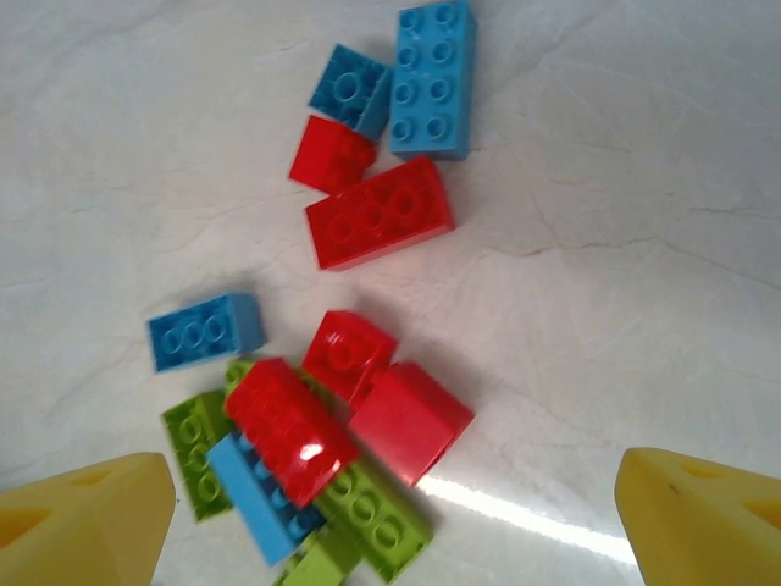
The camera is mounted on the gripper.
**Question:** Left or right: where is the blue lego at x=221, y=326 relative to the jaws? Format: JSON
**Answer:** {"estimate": "left"}

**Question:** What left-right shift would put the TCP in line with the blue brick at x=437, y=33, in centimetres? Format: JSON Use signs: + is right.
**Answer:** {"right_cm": 2.0}

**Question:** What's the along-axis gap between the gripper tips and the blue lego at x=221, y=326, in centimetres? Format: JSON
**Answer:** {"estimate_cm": 15.6}

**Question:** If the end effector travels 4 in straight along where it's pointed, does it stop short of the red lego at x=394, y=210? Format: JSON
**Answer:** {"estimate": true}

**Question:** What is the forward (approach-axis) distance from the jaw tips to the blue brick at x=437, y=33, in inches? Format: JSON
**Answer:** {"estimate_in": 6.6}

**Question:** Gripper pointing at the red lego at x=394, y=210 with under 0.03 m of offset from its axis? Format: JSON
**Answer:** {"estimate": true}

